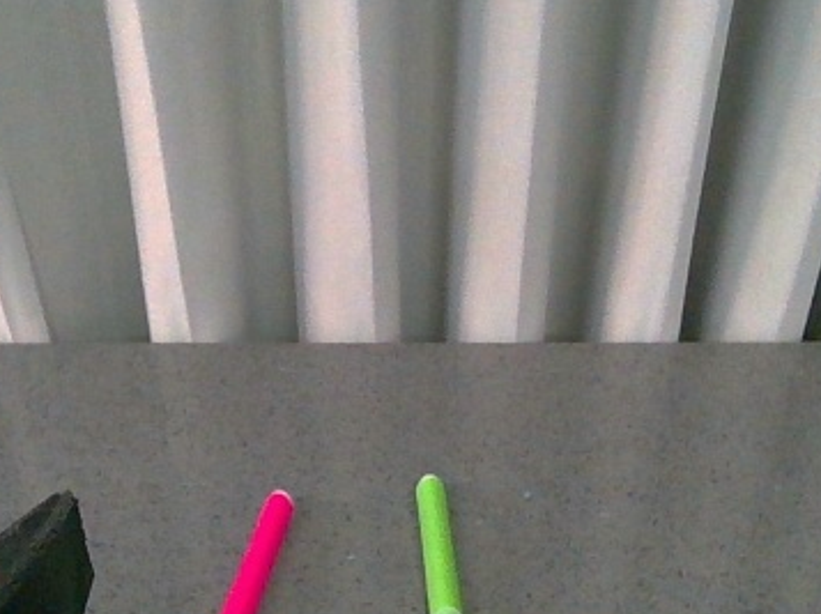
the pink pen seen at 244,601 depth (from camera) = 43.3cm.
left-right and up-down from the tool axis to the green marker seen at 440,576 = 2.5cm to the right, 26.3cm down.
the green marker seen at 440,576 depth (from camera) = 44.8cm.
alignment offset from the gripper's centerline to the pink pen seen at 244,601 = 6.9cm to the left, 26.3cm down.
